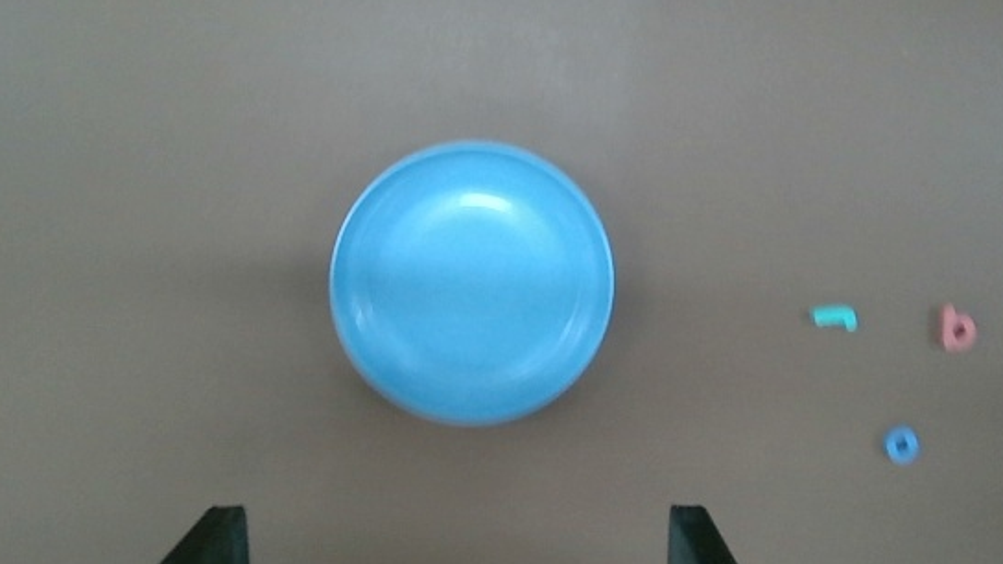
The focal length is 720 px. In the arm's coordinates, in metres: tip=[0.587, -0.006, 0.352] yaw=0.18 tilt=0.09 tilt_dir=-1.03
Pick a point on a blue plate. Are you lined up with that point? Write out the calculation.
Blue plate: at (472, 281)
Spot straight below the gripper: (475, 253)
Gap right in the image ≈ -0.002 m
Gap up in the image ≈ -0.020 m
Image right, in the arm's axes = (cos(yaw), sin(yaw)) = (cos(0.18), sin(0.18)) = (0.984, 0.179)
Image up, in the arm's axes = (-sin(yaw), cos(yaw)) = (-0.179, 0.984)
Move = gap right · image right + gap up · image up = -0.002 · (0.984, 0.179) + (-0.020) · (-0.179, 0.984) = (0.002, -0.020) m
Target = tip + move = (0.587, -0.006) + (0.002, -0.020) = (0.589, -0.026) m
Length of the move = √(0.002² + (-0.020)²) = 0.02010 m
Lined up (within 0.02 m)? 0.02010 ≥ 0.02, so no
